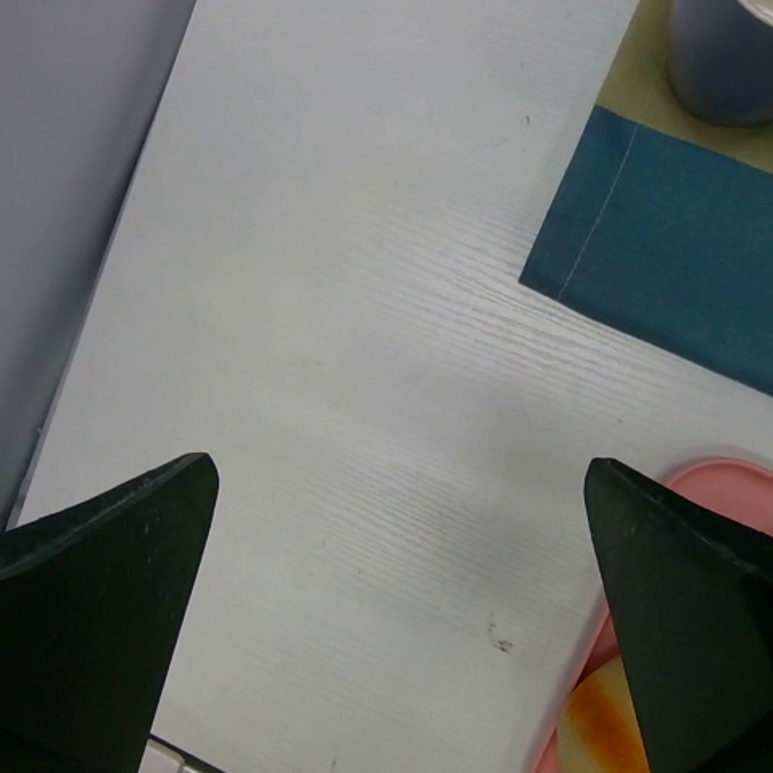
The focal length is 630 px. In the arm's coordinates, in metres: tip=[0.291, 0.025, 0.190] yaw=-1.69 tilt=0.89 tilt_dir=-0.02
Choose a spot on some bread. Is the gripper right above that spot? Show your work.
Bread: pixel (599, 736)
Where the gripper would land: (456, 428)
Gap right in the image ≈ 0.067 m
Gap up in the image ≈ -0.134 m
Image right, in the arm's axes = (cos(yaw), sin(yaw)) = (cos(-1.69), sin(-1.69)) = (-0.119, -0.993)
Image up, in the arm's axes = (-sin(yaw), cos(yaw)) = (0.993, -0.119)
Move = gap right × image right + gap up × image up = 0.067 × (-0.119, -0.993) + (-0.134) × (0.993, -0.119) = (-0.141, -0.051) m
Goal = tip + move = (0.291, 0.025) + (-0.141, -0.051) = (0.150, -0.026) m
Length of the move = √((-0.141)² + (-0.051)²) = 0.150 m
Lined up (within 0.02 m)? 0.150 ≥ 0.02, so no
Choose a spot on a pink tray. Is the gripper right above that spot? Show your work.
Pink tray: pixel (757, 498)
Where the gripper would land: (456, 428)
Gap right in the image ≈ 0.146 m
Gap up in the image ≈ -0.032 m
Image right, in the arm's axes = (cos(yaw), sin(yaw)) = (cos(-1.69), sin(-1.69)) = (-0.119, -0.993)
Image up, in the arm's axes = (-sin(yaw), cos(yaw)) = (0.993, -0.119)
Move = gap right × image right + gap up × image up = 0.146 × (-0.119, -0.993) + (-0.032) × (0.993, -0.119) = (-0.049, -0.141) m
Goal = tip + move = (0.291, 0.025) + (-0.049, -0.141) = (0.242, -0.116) m
Length of the move = √((-0.049)² + (-0.141)²) = 0.149 m
Lined up (within 0.02 m)? 0.149 ≥ 0.02, so no
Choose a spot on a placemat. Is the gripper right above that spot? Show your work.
Placemat: pixel (714, 242)
Where the gripper would land: (456, 428)
Gap right in the image ≈ 0.125 m
Gap up in the image ≈ 0.091 m
Image right, in the arm's axes = (cos(yaw), sin(yaw)) = (cos(-1.69), sin(-1.69)) = (-0.119, -0.993)
Image up, in the arm's axes = (-sin(yaw), cos(yaw)) = (0.993, -0.119)
Move = gap right × image right + gap up × image up = 0.125 × (-0.119, -0.993) + 0.091 × (0.993, -0.119) = (0.075, -0.135) m
Goal = tip + move = (0.291, 0.025) + (0.075, -0.135) = (0.366, -0.110) m
Length of the move = √(0.075² + (-0.135)²) = 0.154 m
Lined up (within 0.02 m)? 0.154 ≥ 0.02, so no
